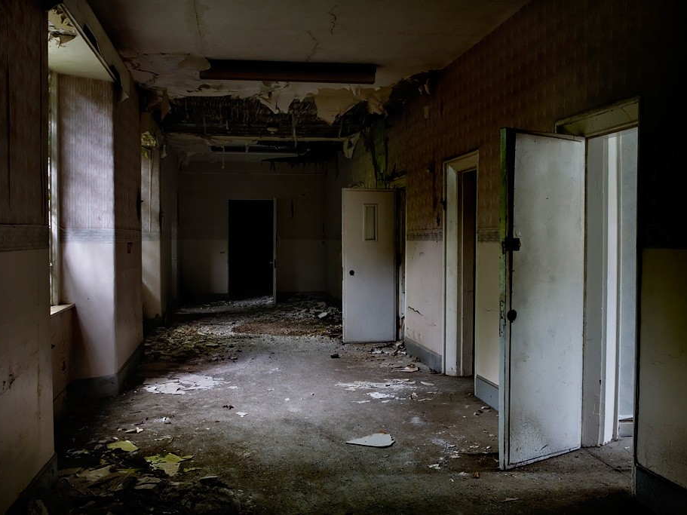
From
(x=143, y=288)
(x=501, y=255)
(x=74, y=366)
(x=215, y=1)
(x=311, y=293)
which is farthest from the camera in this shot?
(x=311, y=293)

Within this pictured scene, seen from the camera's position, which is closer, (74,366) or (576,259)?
(576,259)

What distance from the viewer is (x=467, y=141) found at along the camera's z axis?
14.2ft

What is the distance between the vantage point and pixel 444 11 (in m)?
3.55

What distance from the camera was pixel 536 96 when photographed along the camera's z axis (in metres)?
3.32

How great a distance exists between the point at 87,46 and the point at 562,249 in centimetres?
326

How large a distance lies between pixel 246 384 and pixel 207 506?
6.83 feet

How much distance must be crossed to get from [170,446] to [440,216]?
3.02 m

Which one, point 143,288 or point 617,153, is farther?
point 143,288

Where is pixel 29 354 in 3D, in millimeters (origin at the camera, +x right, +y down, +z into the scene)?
(-1480, 460, 2465)

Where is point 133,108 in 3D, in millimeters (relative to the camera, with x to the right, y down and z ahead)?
(-2035, -1443, 5054)

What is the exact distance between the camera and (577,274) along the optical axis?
9.77ft

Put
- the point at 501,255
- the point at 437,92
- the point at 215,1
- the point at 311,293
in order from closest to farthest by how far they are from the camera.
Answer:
the point at 501,255
the point at 215,1
the point at 437,92
the point at 311,293

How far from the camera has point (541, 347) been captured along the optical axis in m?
2.87

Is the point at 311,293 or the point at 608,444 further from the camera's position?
the point at 311,293

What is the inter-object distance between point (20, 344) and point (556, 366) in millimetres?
2745

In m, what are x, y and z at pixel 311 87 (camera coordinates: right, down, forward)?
(-0.31, -1.70, 5.16)

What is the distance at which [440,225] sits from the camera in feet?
15.9

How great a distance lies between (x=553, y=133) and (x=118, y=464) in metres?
3.03

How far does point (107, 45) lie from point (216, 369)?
2934mm

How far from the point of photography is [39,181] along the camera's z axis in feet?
8.61

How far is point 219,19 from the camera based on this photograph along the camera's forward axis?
3668mm

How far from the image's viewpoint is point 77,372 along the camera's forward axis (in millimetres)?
4023
